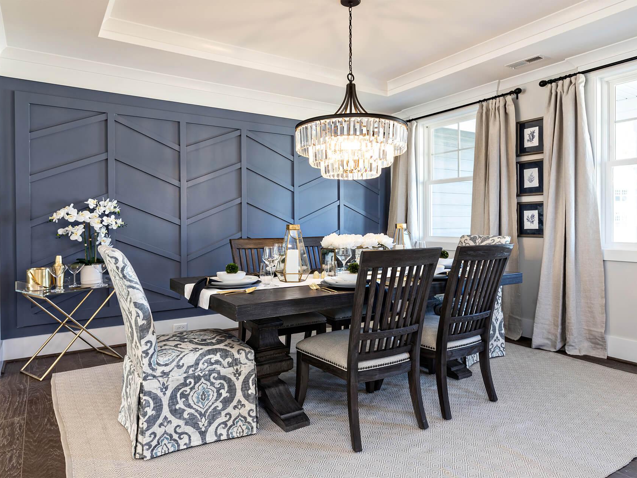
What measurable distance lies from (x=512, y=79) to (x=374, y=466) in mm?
3618

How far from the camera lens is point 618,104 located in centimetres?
347

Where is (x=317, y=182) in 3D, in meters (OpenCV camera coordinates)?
(-0.01, -0.64, 4.99)

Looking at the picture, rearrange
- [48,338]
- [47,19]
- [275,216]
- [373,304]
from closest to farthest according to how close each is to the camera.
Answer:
[373,304] → [47,19] → [48,338] → [275,216]

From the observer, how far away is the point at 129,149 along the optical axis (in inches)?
153

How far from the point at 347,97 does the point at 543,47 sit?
1623 millimetres

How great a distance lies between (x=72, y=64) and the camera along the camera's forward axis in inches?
143

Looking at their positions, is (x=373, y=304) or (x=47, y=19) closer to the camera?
(x=373, y=304)

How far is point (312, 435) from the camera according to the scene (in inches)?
86.7

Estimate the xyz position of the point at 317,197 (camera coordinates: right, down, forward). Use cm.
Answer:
(-1, -47, 499)

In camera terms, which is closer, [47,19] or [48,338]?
[47,19]

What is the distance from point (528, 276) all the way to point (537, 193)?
0.76 meters

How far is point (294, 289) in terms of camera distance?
237 centimetres

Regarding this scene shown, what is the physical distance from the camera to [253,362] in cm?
222

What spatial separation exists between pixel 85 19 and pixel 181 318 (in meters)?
2.53

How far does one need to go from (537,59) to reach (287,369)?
3.18 m

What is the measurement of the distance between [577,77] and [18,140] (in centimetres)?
443

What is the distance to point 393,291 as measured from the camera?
6.93 feet

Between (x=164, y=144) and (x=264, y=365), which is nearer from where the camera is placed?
(x=264, y=365)

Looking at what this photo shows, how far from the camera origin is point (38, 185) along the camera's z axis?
11.6 ft

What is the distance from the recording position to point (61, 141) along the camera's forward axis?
3610mm

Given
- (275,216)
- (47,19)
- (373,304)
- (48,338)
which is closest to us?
(373,304)

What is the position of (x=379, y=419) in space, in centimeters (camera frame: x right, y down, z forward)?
(33, 97, 237)
